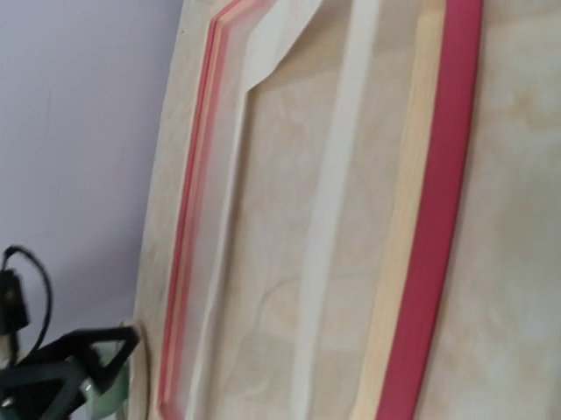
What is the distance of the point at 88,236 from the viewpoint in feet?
2.309

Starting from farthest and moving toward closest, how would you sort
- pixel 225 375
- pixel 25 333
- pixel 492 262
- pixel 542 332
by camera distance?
pixel 25 333
pixel 225 375
pixel 492 262
pixel 542 332

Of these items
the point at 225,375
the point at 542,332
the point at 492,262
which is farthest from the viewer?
the point at 225,375

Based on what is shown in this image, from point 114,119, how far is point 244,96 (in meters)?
0.401

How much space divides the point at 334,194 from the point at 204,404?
243 millimetres

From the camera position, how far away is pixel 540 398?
117mm

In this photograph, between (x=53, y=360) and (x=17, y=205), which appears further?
(x=17, y=205)

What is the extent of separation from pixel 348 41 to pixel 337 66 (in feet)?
0.049

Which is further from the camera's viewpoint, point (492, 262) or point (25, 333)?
point (25, 333)

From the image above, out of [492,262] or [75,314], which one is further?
[75,314]

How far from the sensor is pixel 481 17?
153mm

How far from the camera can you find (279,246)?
0.923ft

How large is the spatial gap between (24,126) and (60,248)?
0.203 metres

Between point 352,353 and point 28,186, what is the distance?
622mm

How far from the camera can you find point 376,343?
0.160 metres

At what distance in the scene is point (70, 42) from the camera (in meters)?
0.632

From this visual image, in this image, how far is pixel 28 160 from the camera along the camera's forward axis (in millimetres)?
639

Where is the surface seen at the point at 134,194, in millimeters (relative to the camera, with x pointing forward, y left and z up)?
(725, 235, 26)

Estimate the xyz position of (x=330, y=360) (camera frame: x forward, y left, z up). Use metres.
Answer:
(0.217, -0.027, -0.075)

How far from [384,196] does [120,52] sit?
0.610 metres

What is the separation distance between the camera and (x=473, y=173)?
15.3cm

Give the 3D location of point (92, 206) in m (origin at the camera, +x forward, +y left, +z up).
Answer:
(0.697, 0.299, 0.007)

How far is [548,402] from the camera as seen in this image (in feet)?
0.377
